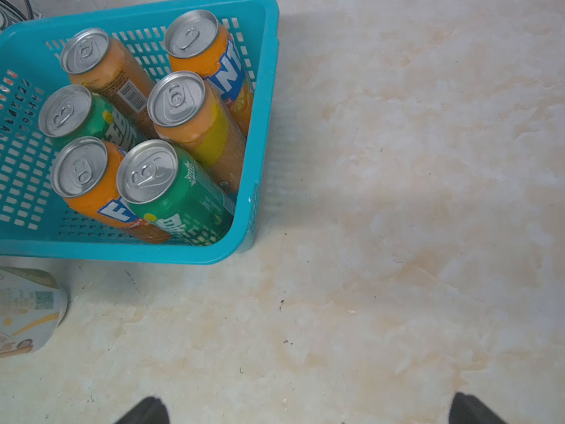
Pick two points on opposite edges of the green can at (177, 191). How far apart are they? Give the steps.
Physical size: about 5.8 cm
Endpoints: (149, 220), (202, 167)
Apparent size = sqrt((202 - 149)^2 + (220 - 167)^2) = 75 px
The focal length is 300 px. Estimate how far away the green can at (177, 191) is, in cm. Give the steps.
Distance from the camera = focal length * physical size / apparent size = 300 * 5.8 / 75 = 23.2 cm
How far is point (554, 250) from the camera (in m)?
0.271
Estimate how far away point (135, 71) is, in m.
0.311
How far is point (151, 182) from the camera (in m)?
0.234
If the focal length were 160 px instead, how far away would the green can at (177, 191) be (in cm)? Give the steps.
Distance from the camera = focal length * physical size / apparent size = 160 * 5.8 / 75 = 12.4 cm
